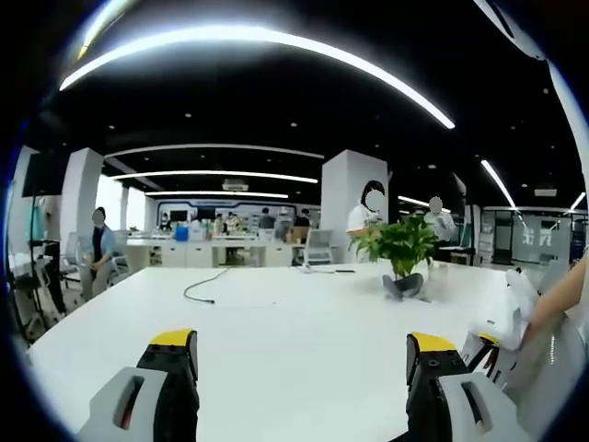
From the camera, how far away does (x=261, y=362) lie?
302 mm

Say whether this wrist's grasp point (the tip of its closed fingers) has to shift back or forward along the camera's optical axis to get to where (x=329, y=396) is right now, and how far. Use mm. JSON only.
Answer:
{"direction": "forward", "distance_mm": 96}

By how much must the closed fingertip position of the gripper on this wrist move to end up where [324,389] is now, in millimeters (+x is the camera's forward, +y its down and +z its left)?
(113, 184, -33)

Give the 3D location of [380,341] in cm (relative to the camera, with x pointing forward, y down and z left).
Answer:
(37.4, 23.2, -17.2)

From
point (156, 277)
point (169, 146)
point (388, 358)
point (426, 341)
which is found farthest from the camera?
point (169, 146)

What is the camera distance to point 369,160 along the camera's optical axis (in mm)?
3115

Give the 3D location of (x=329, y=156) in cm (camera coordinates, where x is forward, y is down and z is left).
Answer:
(362.5, -165.5, -50.5)

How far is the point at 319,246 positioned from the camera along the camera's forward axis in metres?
2.952

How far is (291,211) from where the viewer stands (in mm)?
4872

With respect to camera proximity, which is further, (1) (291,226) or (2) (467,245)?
(1) (291,226)

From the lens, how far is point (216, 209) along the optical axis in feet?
15.554

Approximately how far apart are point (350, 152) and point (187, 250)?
2979mm

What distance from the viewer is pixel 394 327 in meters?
0.432

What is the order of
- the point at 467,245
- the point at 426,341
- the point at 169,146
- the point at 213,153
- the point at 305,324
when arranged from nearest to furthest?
the point at 426,341 → the point at 305,324 → the point at 467,245 → the point at 169,146 → the point at 213,153

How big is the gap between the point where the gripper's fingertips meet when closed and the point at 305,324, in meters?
0.387

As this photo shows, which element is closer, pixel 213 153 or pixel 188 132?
pixel 188 132

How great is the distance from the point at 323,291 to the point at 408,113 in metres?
2.603

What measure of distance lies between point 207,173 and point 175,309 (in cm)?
464.2

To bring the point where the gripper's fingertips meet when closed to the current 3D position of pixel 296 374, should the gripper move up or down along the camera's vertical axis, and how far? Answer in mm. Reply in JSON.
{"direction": "down", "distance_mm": 181}

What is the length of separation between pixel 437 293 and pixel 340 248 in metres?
2.478

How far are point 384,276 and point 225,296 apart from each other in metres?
0.579

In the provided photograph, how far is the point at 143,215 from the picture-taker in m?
4.137

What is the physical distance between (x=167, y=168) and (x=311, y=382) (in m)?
5.283

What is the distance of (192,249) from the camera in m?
2.305

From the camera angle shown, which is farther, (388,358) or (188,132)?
(188,132)

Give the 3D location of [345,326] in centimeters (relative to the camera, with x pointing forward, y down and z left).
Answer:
(45.9, 22.5, -10.5)

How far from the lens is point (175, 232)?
9.207 feet
